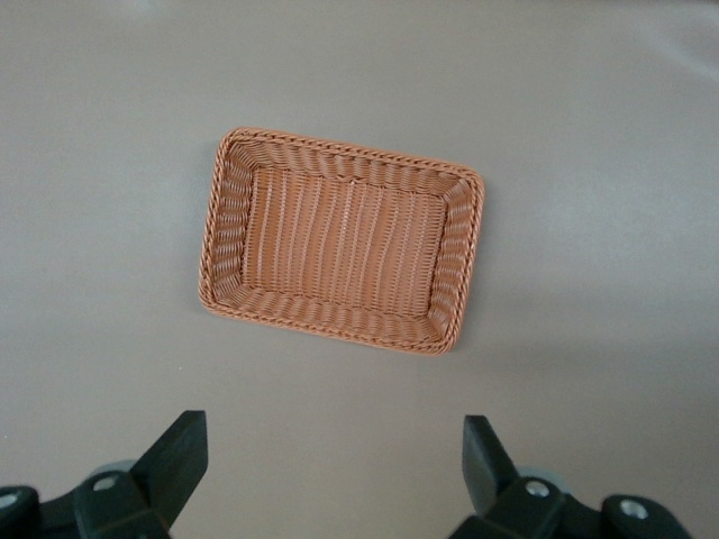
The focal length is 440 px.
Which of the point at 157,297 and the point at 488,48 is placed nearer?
the point at 488,48

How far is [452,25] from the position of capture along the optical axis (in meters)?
0.589

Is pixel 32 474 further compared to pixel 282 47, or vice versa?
pixel 32 474

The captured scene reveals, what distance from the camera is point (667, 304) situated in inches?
23.66

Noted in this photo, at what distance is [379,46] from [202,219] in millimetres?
344

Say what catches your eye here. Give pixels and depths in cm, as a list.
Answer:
- brown basket (214, 236): 56.9 cm

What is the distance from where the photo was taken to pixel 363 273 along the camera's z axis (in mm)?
617

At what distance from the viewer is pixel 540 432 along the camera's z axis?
24.41 inches

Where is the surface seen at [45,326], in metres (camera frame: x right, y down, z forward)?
(-0.471, 0.077, 0.640)

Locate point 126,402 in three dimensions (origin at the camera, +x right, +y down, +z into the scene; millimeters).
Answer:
(-352, 191, 643)

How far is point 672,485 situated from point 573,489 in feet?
0.453

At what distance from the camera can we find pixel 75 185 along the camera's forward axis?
625 mm

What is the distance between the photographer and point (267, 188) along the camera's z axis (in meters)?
0.613

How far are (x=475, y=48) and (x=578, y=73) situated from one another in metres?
0.143

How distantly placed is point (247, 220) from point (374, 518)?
47.3cm

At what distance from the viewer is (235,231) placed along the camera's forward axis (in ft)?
1.978

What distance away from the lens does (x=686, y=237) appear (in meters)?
0.594
